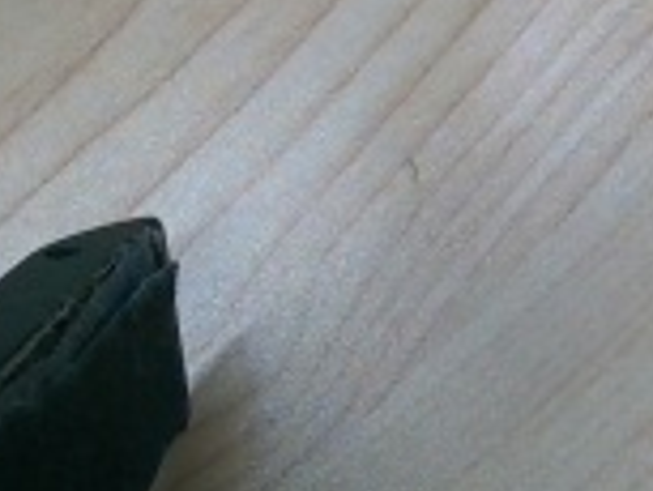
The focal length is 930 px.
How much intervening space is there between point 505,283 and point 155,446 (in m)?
0.041

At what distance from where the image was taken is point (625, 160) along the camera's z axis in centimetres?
10.9

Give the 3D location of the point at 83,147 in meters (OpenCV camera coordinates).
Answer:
(-0.029, -0.012, 0.122)

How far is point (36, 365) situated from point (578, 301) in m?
0.057

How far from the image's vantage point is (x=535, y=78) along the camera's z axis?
4.58 inches

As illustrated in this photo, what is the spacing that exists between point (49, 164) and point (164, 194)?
15 millimetres

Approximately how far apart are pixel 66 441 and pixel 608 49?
3.16 inches

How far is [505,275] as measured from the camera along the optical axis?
10.5cm

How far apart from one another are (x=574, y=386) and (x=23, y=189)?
0.070 metres

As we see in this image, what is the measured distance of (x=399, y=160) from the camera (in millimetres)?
114

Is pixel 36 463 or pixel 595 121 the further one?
pixel 595 121

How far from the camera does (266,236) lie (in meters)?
0.112

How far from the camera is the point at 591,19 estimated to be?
119 millimetres

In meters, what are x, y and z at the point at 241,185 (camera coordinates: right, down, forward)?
(-0.010, -0.007, 0.116)

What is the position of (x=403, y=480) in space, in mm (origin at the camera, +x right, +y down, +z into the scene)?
(8, 25, 96)

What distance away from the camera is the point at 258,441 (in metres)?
0.101

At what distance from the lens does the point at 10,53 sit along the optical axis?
131 mm

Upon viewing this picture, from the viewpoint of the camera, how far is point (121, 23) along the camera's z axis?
0.130 m
